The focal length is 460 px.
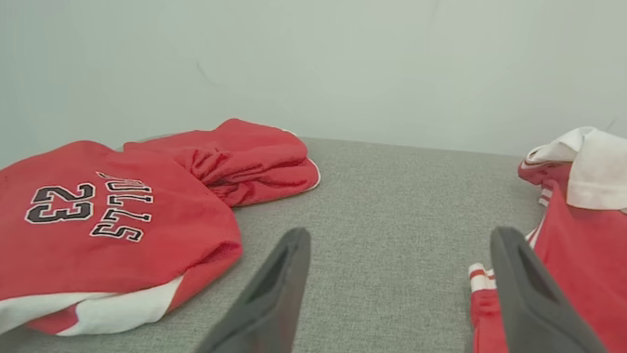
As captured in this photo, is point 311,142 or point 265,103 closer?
point 311,142

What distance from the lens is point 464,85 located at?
0.604 metres

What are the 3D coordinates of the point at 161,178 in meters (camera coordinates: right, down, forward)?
(-0.100, 0.003, 0.321)

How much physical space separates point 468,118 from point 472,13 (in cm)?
13.6

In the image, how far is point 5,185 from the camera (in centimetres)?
31.0

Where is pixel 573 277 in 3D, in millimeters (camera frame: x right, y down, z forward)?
(154, 59, 238)

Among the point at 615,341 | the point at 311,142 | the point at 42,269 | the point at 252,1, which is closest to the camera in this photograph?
the point at 615,341

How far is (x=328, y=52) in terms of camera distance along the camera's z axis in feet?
2.072

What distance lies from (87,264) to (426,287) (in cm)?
18.7

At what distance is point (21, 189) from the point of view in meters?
0.301

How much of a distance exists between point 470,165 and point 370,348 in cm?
25.8

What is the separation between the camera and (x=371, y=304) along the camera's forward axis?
250mm

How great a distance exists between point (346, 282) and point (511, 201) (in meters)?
0.168

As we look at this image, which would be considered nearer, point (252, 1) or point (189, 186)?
point (189, 186)

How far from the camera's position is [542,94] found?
582 mm

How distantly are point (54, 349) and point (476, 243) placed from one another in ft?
0.834

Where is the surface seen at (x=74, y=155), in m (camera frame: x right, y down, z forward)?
(-0.156, -0.012, 0.328)

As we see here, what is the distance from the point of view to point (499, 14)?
0.562 m

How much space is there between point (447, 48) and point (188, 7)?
349mm

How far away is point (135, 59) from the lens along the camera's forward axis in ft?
2.293

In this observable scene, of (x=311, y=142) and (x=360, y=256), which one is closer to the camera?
(x=360, y=256)

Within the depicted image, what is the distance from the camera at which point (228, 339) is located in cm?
7.7

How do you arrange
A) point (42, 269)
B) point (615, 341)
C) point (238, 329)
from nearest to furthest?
point (238, 329) < point (615, 341) < point (42, 269)
